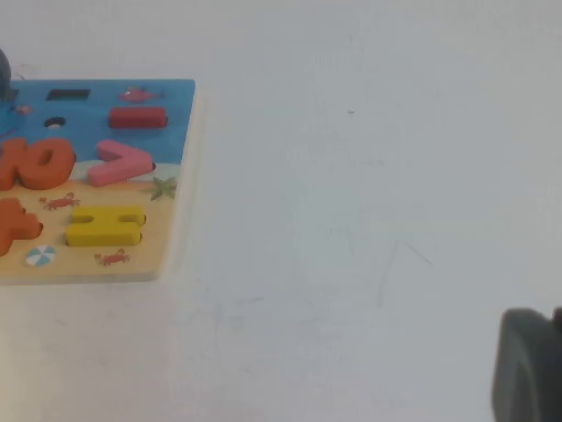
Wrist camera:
**Question:** How long would a straight line from the spot at (345,215) to the spot at (105,83) be in centimeters? Just the number.
**Answer:** 20.5

**Question:** Which is closer: the spot at (19,122), the spot at (223,259)?
**Answer:** spot at (223,259)

**Question:** How far into the scene is the spot at (55,34), counting from the camera in centimeters? Just the number.
**Answer:** 52.2

